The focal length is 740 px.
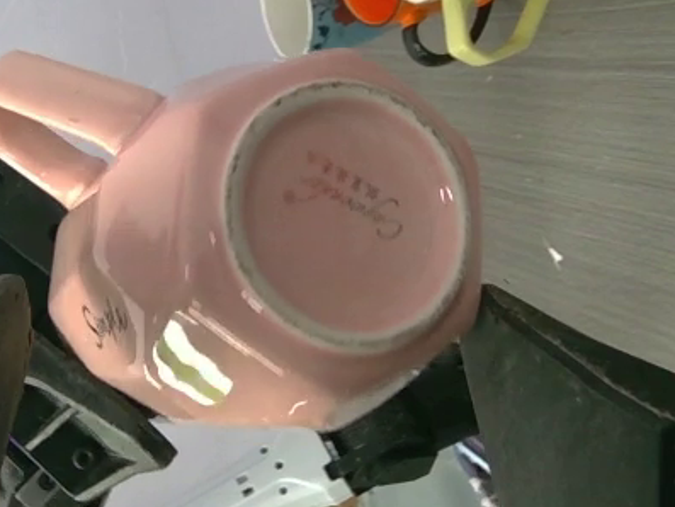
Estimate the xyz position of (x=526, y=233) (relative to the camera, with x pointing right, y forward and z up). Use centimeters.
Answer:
(12.9, 52.8, 1.5)

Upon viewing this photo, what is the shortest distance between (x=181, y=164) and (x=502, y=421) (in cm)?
6.9

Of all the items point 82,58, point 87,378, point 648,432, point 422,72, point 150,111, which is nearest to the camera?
point 648,432

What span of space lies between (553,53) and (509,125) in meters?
0.067

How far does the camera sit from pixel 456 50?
368mm

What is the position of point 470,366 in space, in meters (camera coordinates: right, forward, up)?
(0.025, 0.147, -0.022)

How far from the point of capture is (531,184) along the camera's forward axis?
1.661 ft

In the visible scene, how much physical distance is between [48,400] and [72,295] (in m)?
0.077

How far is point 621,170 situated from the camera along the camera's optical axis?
0.436 meters

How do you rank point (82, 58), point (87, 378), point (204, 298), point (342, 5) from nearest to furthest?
point (204, 298)
point (87, 378)
point (342, 5)
point (82, 58)

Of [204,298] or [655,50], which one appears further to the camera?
[655,50]

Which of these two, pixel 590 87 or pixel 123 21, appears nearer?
pixel 590 87

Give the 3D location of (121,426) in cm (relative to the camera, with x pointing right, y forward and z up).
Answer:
(-5.6, 18.7, -4.4)

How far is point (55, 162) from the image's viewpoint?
0.177 m

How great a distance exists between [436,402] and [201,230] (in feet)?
1.674

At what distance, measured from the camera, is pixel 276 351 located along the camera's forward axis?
11.9 centimetres

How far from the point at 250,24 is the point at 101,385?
0.657 metres

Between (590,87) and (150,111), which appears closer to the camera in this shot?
(150,111)

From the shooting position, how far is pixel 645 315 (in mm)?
455

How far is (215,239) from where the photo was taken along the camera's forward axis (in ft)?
0.374

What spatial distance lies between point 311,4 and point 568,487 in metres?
0.432

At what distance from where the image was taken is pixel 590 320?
49.8cm

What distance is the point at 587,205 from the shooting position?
1.536ft
